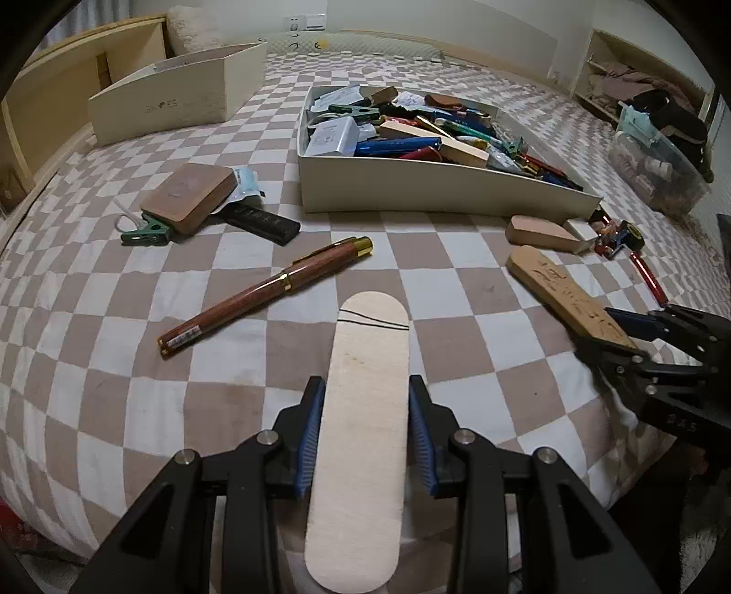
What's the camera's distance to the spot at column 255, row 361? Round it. Maybe 0.13 meters.
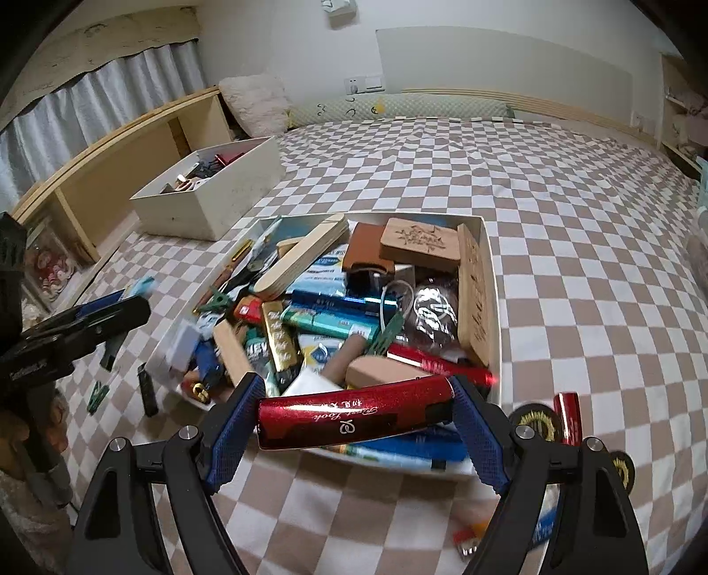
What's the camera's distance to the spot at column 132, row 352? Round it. Maybe 0.28 meters.
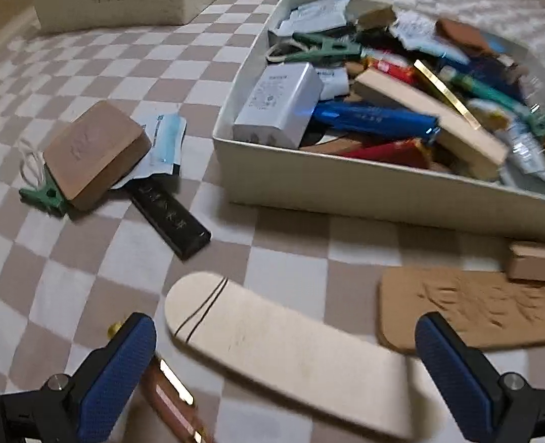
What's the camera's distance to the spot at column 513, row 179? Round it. Maybe 0.15 meters.
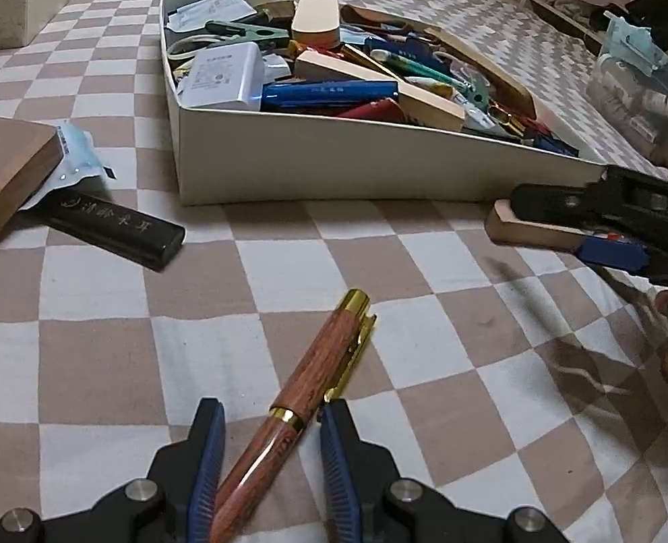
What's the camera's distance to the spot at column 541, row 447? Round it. Maybe 0.14 meters.
